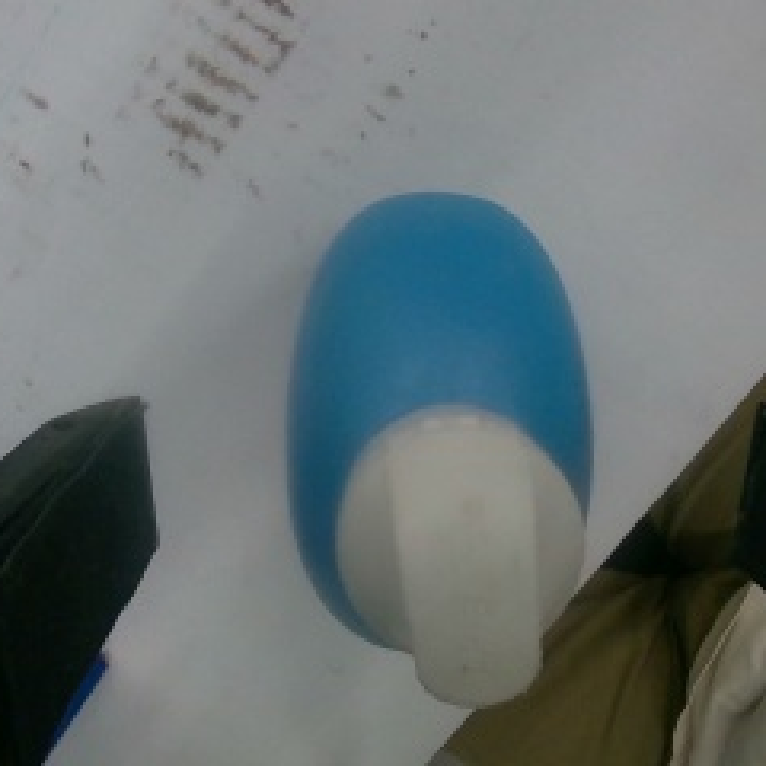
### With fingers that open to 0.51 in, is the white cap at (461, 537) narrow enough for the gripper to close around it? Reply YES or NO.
NO.

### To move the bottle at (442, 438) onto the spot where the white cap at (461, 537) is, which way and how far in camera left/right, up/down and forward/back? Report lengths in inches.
0.1 in to the right / 0.4 in down / 0.4 in back.

